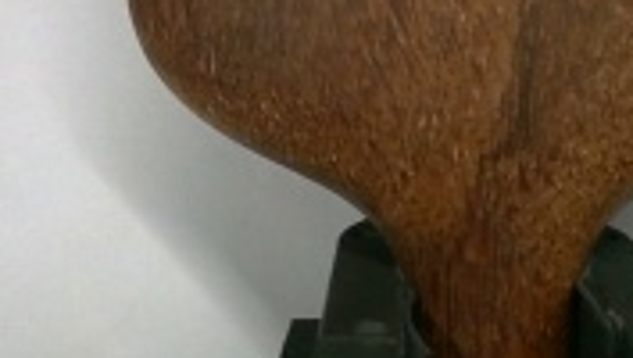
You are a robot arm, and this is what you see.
Depth estimate for the spot at pixel (573, 245), please. Measure in inches.
2.7 inches
Depth estimate for the spot at pixel (445, 155), please. Measure in inches.
2.7 inches
Depth estimate for the spot at pixel (19, 23), please. Measure in inches.
5.0 inches
Depth estimate for the spot at pixel (466, 331), please. Measure in inches.
2.7 inches
